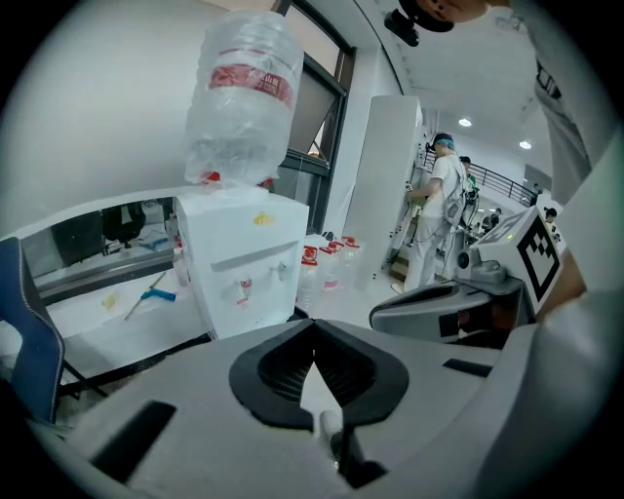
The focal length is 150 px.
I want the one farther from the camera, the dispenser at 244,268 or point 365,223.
I'd go with point 365,223.
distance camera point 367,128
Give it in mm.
Roughly 1027 mm.
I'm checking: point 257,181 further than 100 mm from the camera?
yes
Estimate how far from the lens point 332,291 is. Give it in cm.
It's roughly 120.9 cm from the lens.
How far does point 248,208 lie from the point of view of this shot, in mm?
I'd estimate 258 mm.
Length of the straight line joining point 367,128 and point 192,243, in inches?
Approximately 58.3 in.
